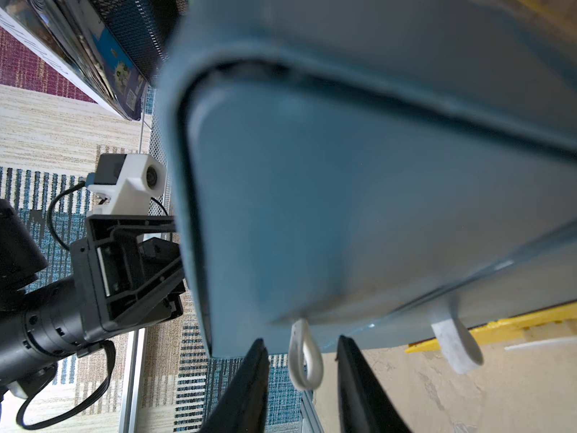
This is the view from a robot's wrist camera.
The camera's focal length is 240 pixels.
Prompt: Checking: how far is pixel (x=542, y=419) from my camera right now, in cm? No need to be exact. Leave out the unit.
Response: 16

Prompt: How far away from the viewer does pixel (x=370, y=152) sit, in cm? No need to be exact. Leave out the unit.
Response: 4

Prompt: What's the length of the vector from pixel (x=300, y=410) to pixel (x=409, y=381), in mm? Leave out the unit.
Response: 482

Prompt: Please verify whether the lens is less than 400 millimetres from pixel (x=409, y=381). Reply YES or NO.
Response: YES

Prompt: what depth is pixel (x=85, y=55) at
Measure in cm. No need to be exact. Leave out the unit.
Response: 26

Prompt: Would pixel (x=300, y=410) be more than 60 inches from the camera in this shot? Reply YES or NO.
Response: NO

